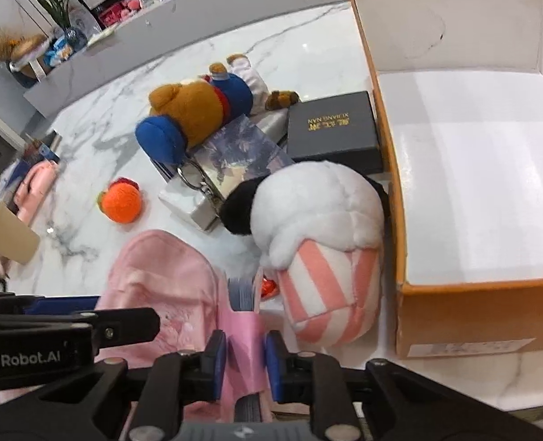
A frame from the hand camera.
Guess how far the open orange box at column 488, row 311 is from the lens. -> ~9.4 centimetres
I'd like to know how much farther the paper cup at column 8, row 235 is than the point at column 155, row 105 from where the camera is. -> ~11.2 centimetres
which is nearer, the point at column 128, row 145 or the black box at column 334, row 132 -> the black box at column 334, row 132
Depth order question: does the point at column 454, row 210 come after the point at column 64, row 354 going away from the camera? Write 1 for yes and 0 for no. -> 1
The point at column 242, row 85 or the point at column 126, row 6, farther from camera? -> the point at column 126, row 6
